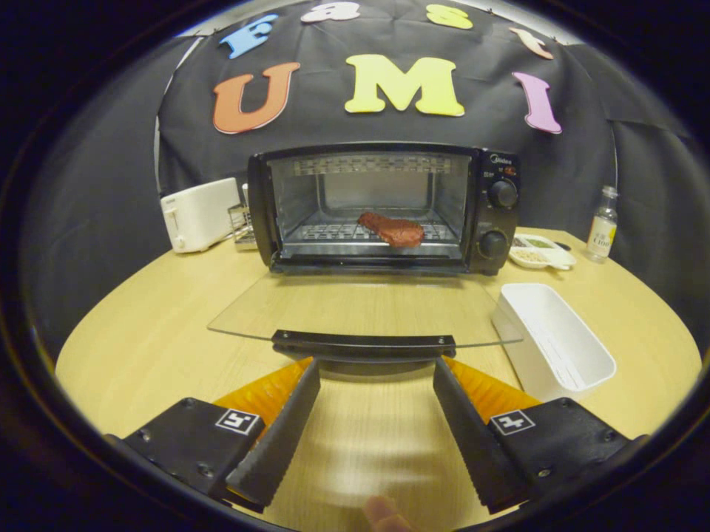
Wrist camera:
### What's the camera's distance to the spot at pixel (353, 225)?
From the look of it, the spot at pixel (353, 225) is 0.410 m from the camera.

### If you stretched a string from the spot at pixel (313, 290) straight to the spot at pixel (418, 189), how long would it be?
From the spot at pixel (313, 290) to the spot at pixel (418, 189) it is 0.330 m.

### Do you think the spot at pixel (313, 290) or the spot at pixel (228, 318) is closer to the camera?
Comparing the spot at pixel (313, 290) with the spot at pixel (228, 318), the nearer to the camera is the spot at pixel (228, 318).

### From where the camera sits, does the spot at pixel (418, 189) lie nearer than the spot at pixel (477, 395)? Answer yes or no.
No.

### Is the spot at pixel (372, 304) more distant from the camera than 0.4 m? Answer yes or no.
No.

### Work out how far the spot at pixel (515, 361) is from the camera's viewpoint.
The estimated depth of the spot at pixel (515, 361) from the camera is 0.156 m.

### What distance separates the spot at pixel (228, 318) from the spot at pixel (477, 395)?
Measured point to point, the spot at pixel (228, 318) and the spot at pixel (477, 395) are 0.267 m apart.

